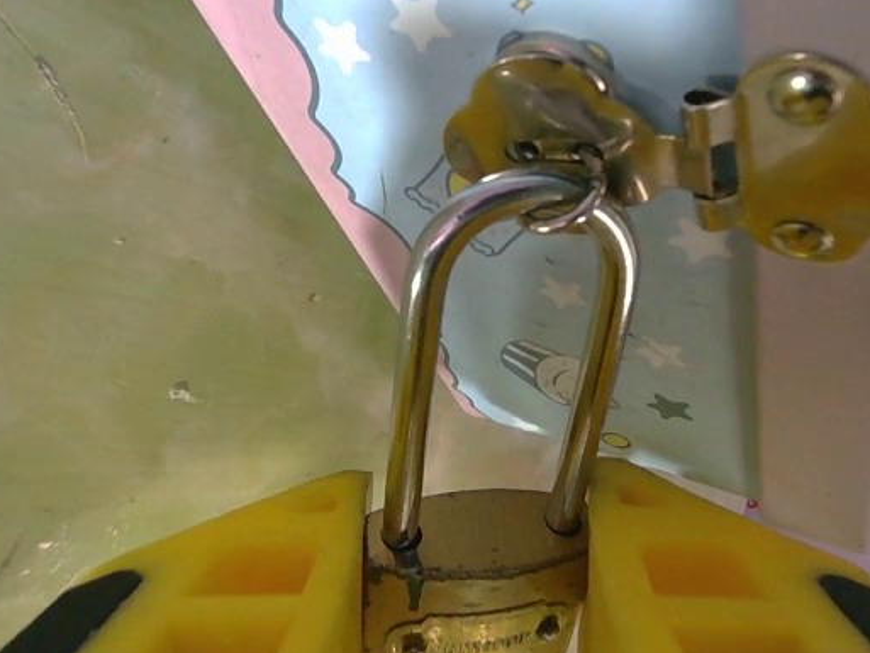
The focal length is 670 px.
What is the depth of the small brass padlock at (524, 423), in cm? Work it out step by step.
Real span ≈ 2.5 cm
Opposite edges: (394, 403), (600, 436)
Span in the image = √((600 − 394)² + (436 − 403)²) = 209 px
Distance = focal length × real span ÷ span in the image = 670 × 2.5 ÷ 209 = 8.0 cm
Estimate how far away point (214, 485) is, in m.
0.107
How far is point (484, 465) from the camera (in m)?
0.174
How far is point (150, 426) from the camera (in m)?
0.096
